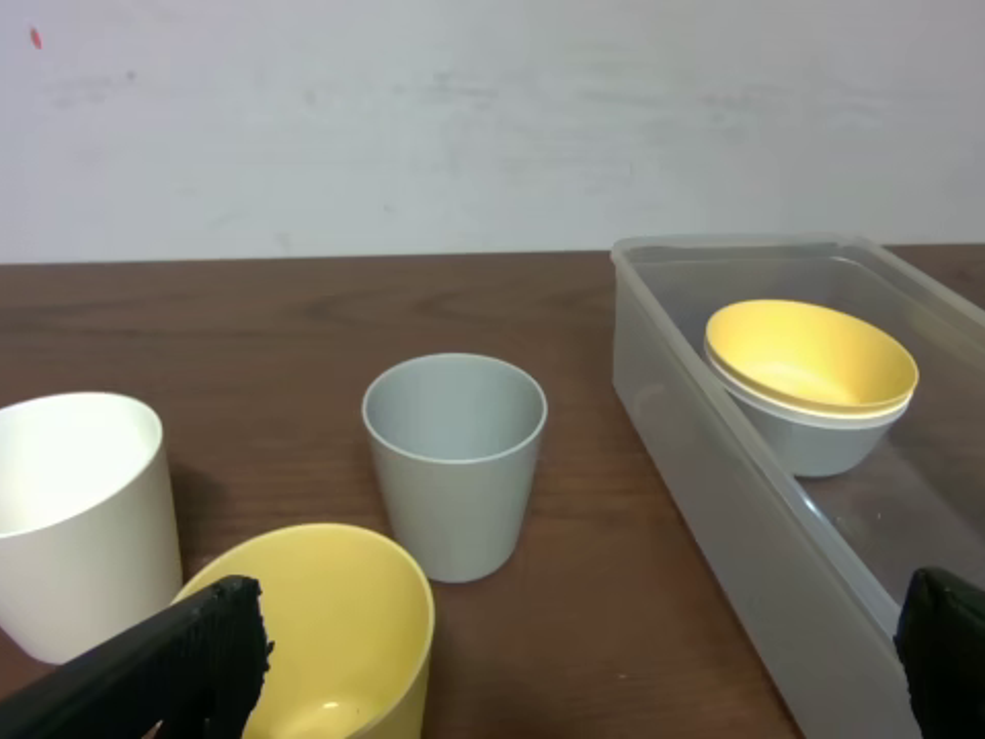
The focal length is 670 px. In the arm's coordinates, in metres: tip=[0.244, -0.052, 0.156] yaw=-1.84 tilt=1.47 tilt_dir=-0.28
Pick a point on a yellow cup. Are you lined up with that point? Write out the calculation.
Yellow cup: at (347, 608)
Going straight down, the gripper lands: below the image
Error right in the image: about -0.063 m
Error up in the image: about 0.090 m
Image right, in the arm's axes = (cos(yaw), sin(yaw)) = (cos(-1.84), sin(-1.84)) = (-0.266, -0.964)
Image up, in the arm's axes = (-sin(yaw), cos(yaw)) = (0.964, -0.266)
Move = error right * image right + error up * image up = -0.063 * (-0.266, -0.964) + 0.090 * (0.964, -0.266) = (0.104, 0.037) m
Target = tip + move = (0.244, -0.052) + (0.104, 0.037) = (0.348, -0.015) m
Distance to move = sqrt(0.104^2 + 0.037^2) = 0.110 m
Lined up (within 0.02 m)? 0.110 >= 0.02, so no
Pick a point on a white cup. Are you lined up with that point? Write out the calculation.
White cup: at (33, 545)
Going straight down, the gripper lands: below the image
Error right in the image: about -0.162 m
Error up in the image: about 0.088 m
Image right, in the arm's axes = (cos(yaw), sin(yaw)) = (cos(-1.84), sin(-1.84)) = (-0.266, -0.964)
Image up, in the arm's axes = (-sin(yaw), cos(yaw)) = (0.964, -0.266)
Move = error right * image right + error up * image up = -0.162 * (-0.266, -0.964) + 0.088 * (0.964, -0.266) = (0.128, 0.133) m
Target = tip + move = (0.244, -0.052) + (0.128, 0.133) = (0.372, 0.081) m
Distance to move = sqrt(0.128^2 + 0.133^2) = 0.185 m
Lined up (within 0.02 m)? 0.185 >= 0.02, so no
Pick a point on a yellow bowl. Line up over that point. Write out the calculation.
Yellow bowl: at (803, 352)
Going straight down, the gripper lands: below the image
Error right in the image: about 0.162 m
Error up in the image: about 0.300 m
Image right, in the arm's axes = (cos(yaw), sin(yaw)) = (cos(-1.84), sin(-1.84)) = (-0.266, -0.964)
Image up, in the arm's axes = (-sin(yaw), cos(yaw)) = (0.964, -0.266)
Move = error right * image right + error up * image up = 0.162 * (-0.266, -0.964) + 0.300 * (0.964, -0.266) = (0.246, -0.236) m
Target = tip + move = (0.244, -0.052) + (0.246, -0.236) = (0.490, -0.288) m
Distance to move = sqrt(0.246^2 + (-0.236)^2) = 0.341 m
Already lined up (within 0.02 m)? 0.341 >= 0.02, so no
